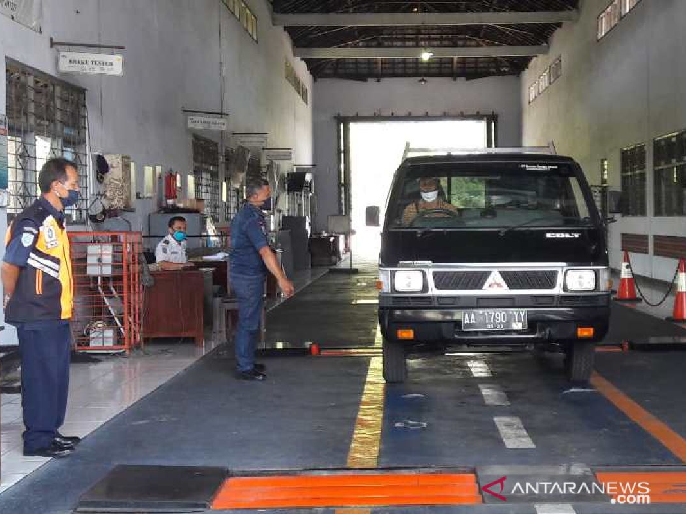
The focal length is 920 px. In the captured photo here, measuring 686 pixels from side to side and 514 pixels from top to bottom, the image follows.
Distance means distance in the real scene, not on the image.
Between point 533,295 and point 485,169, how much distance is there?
4.67 ft

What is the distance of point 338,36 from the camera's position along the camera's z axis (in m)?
38.7

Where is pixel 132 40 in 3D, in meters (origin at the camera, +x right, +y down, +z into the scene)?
(-3.22, -3.31, 14.16)

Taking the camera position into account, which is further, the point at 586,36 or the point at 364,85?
the point at 364,85

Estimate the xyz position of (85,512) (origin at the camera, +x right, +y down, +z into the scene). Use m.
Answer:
(-1.30, 1.29, 4.69)

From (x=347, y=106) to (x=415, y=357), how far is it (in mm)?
34633

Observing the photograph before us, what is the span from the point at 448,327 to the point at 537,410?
920mm

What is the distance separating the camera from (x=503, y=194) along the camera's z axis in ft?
26.1

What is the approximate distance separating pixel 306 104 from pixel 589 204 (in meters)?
33.6

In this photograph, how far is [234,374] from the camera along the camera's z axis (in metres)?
8.76

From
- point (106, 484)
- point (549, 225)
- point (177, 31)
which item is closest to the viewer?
point (106, 484)

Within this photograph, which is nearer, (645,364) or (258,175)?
(645,364)

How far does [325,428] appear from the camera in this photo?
21.2 ft

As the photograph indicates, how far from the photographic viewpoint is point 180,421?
6.78 meters

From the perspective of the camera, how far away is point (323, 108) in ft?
144

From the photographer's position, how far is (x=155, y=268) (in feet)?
37.7

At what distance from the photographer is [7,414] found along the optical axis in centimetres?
726

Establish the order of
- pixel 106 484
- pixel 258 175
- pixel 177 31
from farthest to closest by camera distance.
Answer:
pixel 258 175
pixel 177 31
pixel 106 484

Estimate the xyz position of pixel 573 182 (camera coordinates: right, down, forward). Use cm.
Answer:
(203, -66, 806)

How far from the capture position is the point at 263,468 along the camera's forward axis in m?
5.41

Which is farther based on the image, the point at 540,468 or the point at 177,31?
the point at 177,31

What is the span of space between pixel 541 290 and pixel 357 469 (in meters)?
2.61

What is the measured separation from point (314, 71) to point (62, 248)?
38208 mm
